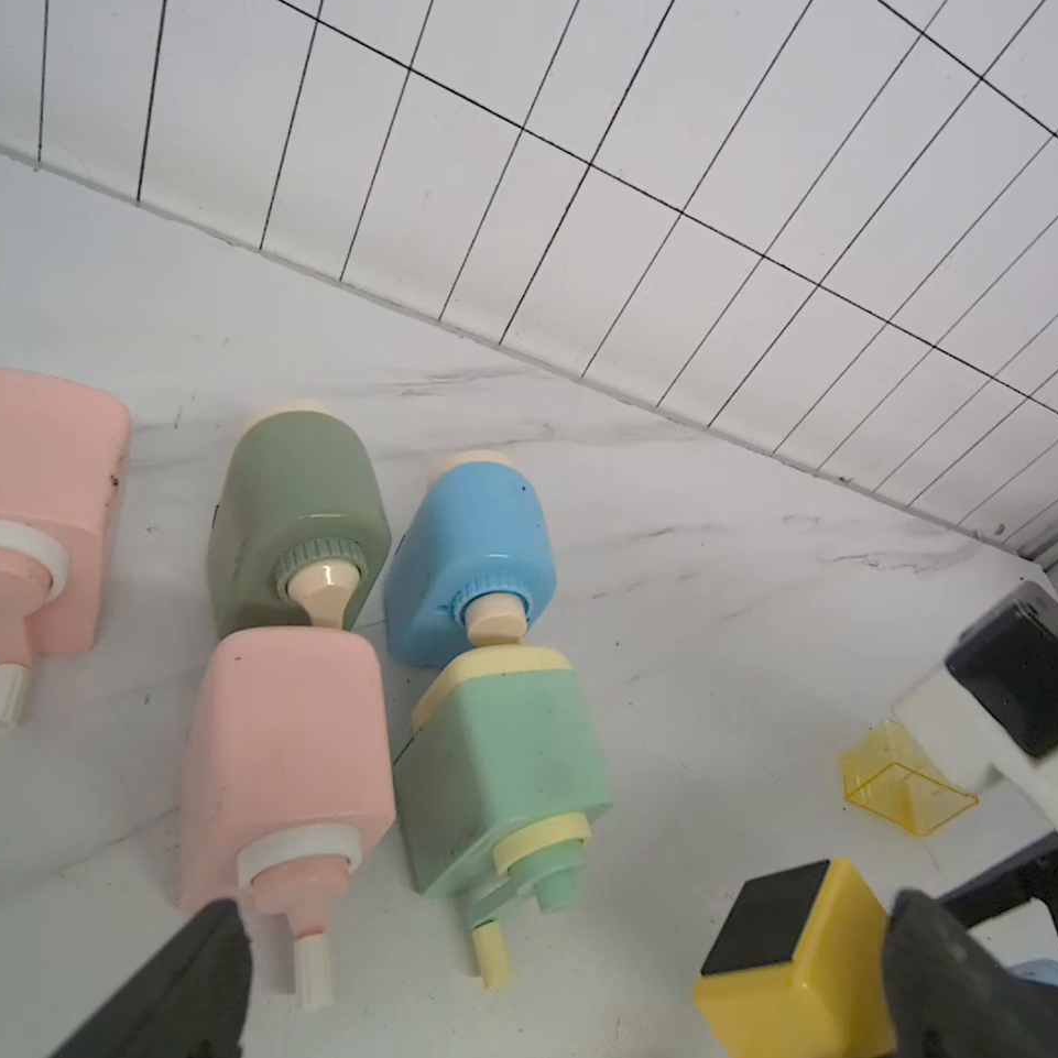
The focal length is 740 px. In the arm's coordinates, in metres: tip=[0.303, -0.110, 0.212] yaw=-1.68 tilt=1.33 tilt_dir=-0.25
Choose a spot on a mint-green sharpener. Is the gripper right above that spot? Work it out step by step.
Mint-green sharpener: at (500, 767)
Going straight down, the gripper lands: below the image
Gap right in the image ≈ 0.053 m
Gap up in the image ≈ 0.091 m
Image right, in the arm's axes = (cos(yaw), sin(yaw)) = (cos(-1.68), sin(-1.68)) = (-0.109, -0.994)
Image up, in the arm's axes = (-sin(yaw), cos(yaw)) = (0.994, -0.109)
Move = gap right × image right + gap up × image up = 0.053 × (-0.109, -0.994) + 0.091 × (0.994, -0.109) = (0.085, -0.063) m
Target = tip + move = (0.303, -0.110) + (0.085, -0.063) = (0.388, -0.173) m
Length of the move = √(0.085² + (-0.063)²) = 0.106 m
Lined up (within 0.02 m)? 0.106 ≥ 0.02, so no
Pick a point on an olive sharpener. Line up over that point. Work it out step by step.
Olive sharpener: at (298, 516)
Going straight down, the gripper lands: below the image
Gap right in the image ≈ -0.033 m
Gap up in the image ≈ 0.160 m
Image right, in the arm's axes = (cos(yaw), sin(yaw)) = (cos(-1.68), sin(-1.68)) = (-0.109, -0.994)
Image up, in the arm's axes = (-sin(yaw), cos(yaw)) = (0.994, -0.109)
Move = gap right × image right + gap up × image up = -0.033 × (-0.109, -0.994) + 0.160 × (0.994, -0.109) = (0.163, 0.015) m
Target = tip + move = (0.303, -0.110) + (0.163, 0.015) = (0.466, -0.095) m
Length of the move = √(0.163² + 0.015²) = 0.164 m
Lined up already (within 0.02 m)? 0.164 ≥ 0.02, so no
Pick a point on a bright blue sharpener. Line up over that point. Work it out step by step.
Bright blue sharpener: at (472, 564)
Going straight down, the gripper lands: below the image
Gap right in the image ≈ 0.038 m
Gap up in the image ≈ 0.171 m
Image right, in the arm's axes = (cos(yaw), sin(yaw)) = (cos(-1.68), sin(-1.68)) = (-0.109, -0.994)
Image up, in the arm's axes = (-sin(yaw), cos(yaw)) = (0.994, -0.109)
Move = gap right × image right + gap up × image up = 0.038 × (-0.109, -0.994) + 0.171 × (0.994, -0.109) = (0.166, -0.056) m
Target = tip + move = (0.303, -0.110) + (0.166, -0.056) = (0.469, -0.166) m
Length of the move = √(0.166² + (-0.056)²) = 0.175 m
Lined up already (within 0.02 m)? 0.175 ≥ 0.02, so no
